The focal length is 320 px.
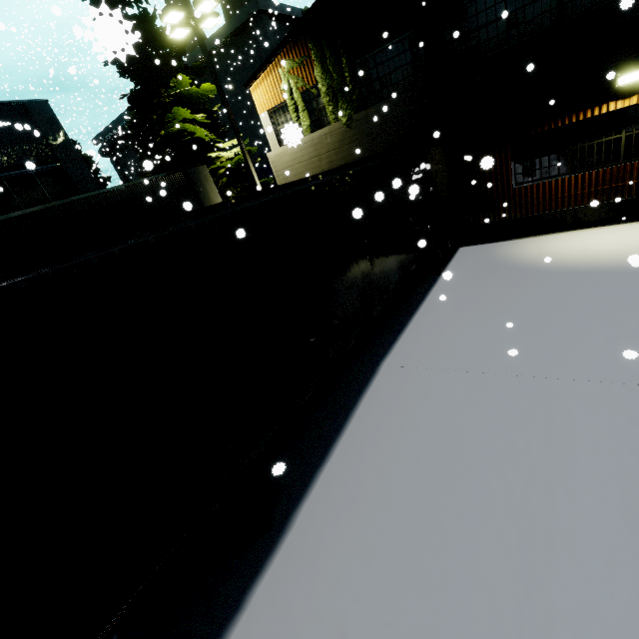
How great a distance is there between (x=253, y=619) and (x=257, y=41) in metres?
36.0

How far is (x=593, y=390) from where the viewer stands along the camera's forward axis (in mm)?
4523

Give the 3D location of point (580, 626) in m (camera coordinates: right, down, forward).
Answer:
(2.19, 2.57, 2.68)

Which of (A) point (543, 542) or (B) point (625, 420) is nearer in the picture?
(A) point (543, 542)

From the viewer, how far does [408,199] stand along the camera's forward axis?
8.21 m

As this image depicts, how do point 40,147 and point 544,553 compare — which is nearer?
point 544,553

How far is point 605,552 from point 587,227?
11127 mm

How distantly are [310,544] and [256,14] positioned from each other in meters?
34.7

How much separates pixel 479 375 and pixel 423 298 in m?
4.01

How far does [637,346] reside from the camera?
198 inches

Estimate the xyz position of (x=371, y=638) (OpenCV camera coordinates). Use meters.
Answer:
(0.50, 3.02, 3.03)

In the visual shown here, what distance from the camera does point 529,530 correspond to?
336cm

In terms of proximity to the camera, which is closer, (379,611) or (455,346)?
(379,611)

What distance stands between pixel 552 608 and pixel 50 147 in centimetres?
2132

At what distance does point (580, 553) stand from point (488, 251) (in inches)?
394

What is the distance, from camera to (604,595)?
2.78m

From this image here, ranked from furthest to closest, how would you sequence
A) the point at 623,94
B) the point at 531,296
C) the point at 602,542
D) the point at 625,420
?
the point at 623,94 > the point at 531,296 > the point at 625,420 > the point at 602,542

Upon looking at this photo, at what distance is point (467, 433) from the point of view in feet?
15.0

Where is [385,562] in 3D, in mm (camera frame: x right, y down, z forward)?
(735, 2693, 3539)

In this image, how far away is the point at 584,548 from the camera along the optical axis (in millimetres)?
3094

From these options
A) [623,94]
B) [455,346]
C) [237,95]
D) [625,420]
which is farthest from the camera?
[237,95]

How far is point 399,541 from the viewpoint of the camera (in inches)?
145

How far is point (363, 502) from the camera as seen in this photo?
4195mm
